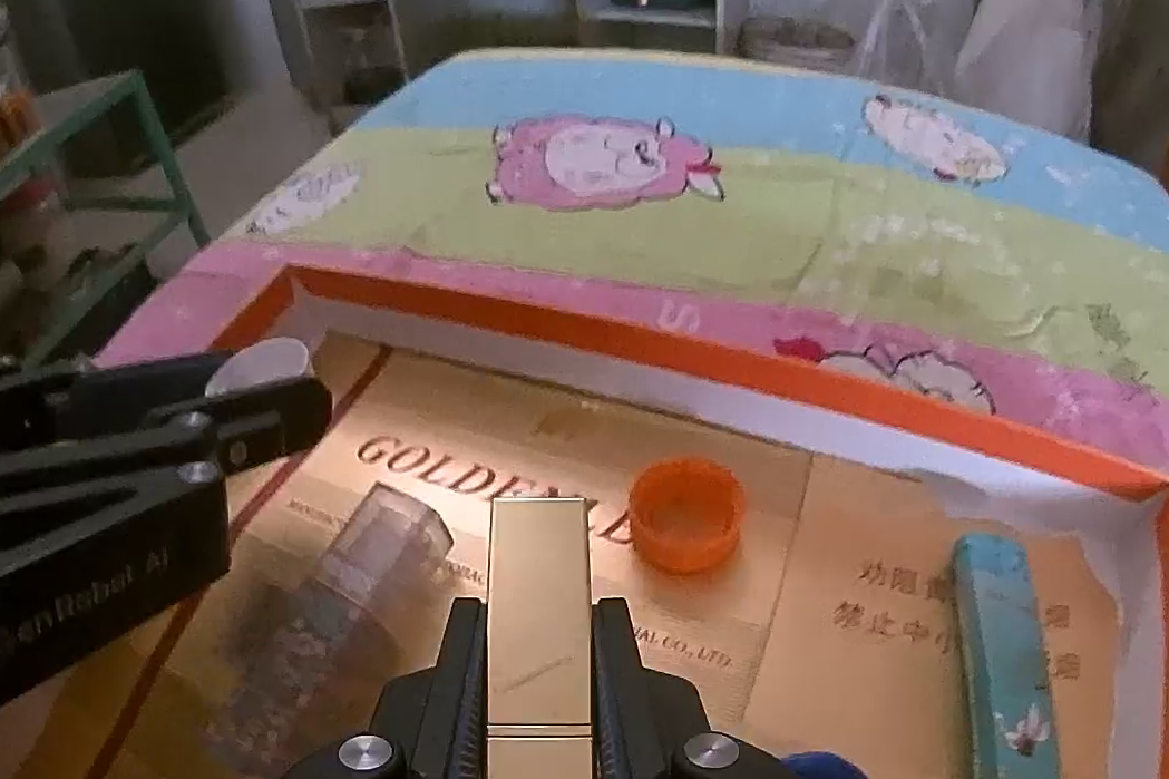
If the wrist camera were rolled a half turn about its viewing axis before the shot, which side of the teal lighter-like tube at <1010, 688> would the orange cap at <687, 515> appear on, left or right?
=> right
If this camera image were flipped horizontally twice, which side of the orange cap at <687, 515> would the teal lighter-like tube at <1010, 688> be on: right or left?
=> right
